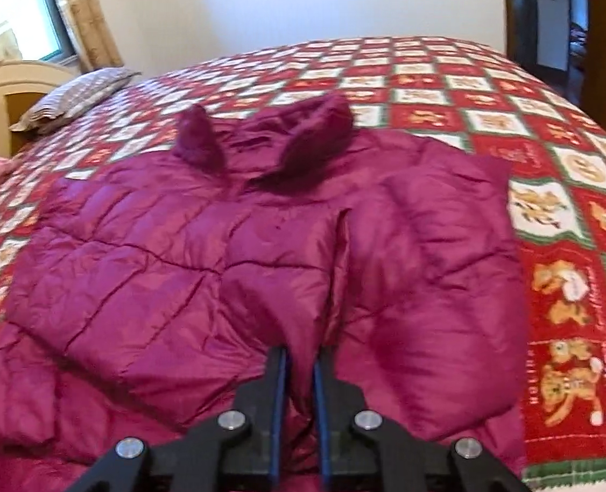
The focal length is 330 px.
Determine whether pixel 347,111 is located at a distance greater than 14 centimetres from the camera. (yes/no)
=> yes
